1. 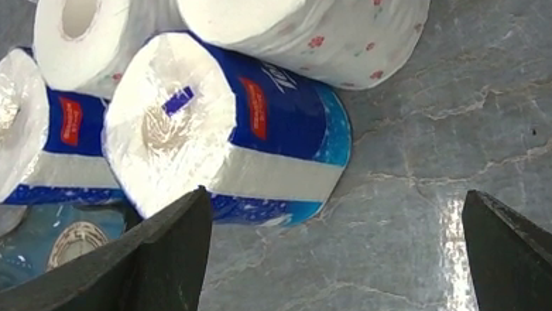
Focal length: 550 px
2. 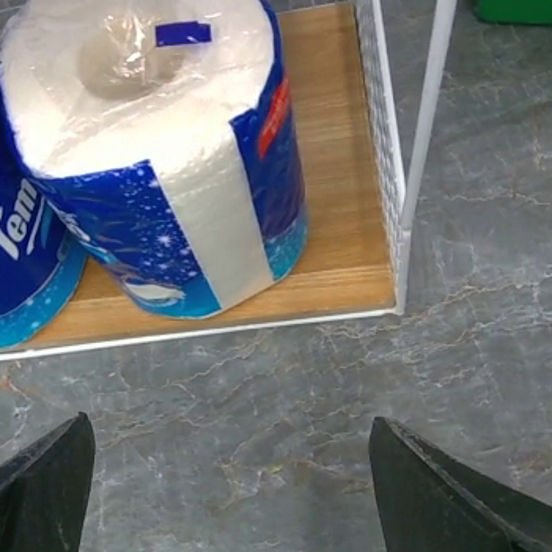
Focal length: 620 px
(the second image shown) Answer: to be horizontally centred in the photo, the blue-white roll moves right.
